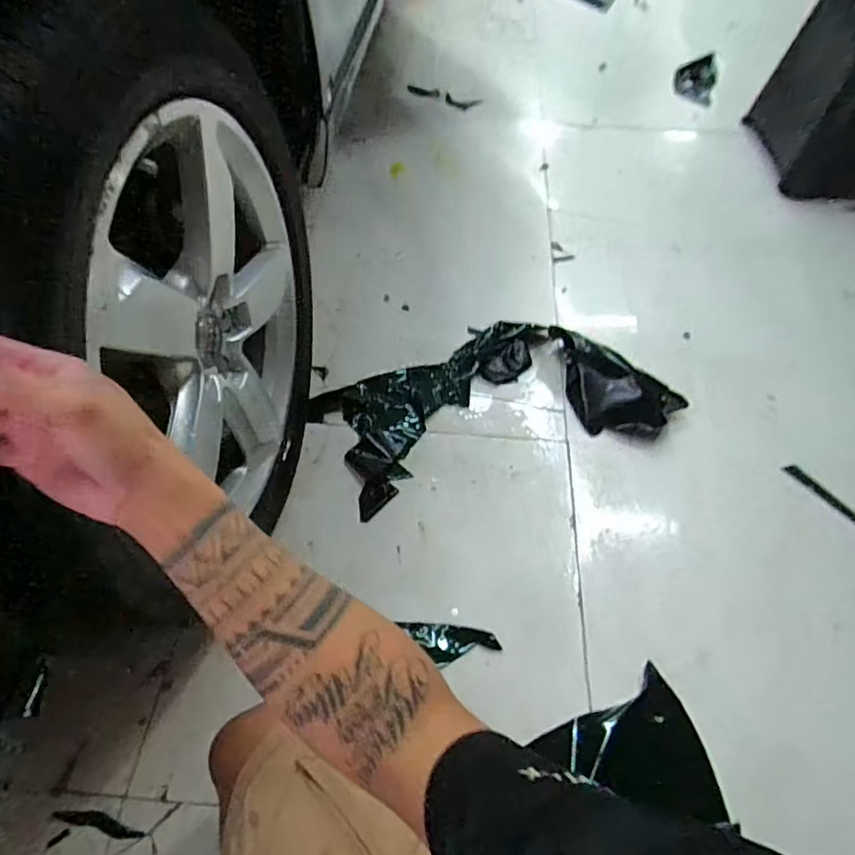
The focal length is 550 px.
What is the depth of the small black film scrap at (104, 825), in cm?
68.0
